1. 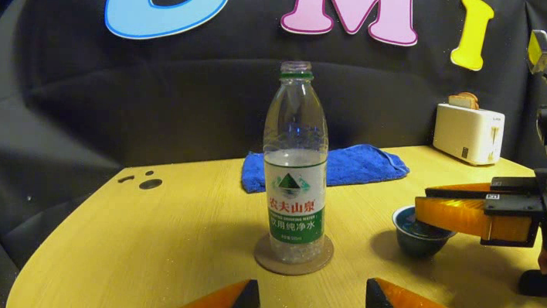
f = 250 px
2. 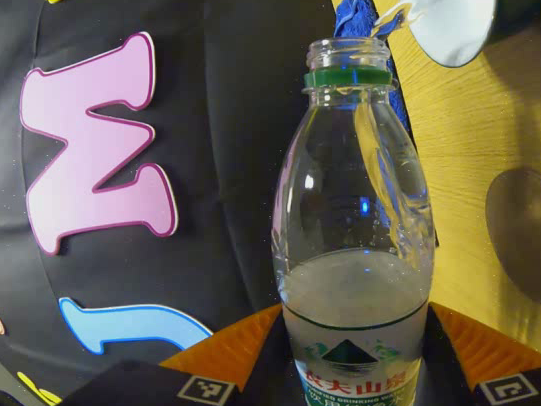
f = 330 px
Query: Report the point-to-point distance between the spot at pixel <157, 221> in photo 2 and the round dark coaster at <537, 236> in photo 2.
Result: Somewhere around 45.6cm.
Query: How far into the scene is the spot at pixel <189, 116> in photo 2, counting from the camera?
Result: Looks like 46.3cm.
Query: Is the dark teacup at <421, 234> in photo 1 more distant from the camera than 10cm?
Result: Yes
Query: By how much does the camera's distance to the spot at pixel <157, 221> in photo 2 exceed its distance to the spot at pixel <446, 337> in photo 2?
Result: My estimate is 36.7cm.
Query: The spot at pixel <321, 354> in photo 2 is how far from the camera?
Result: About 10.6cm from the camera.
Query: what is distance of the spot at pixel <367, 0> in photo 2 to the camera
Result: 29.0cm or so.
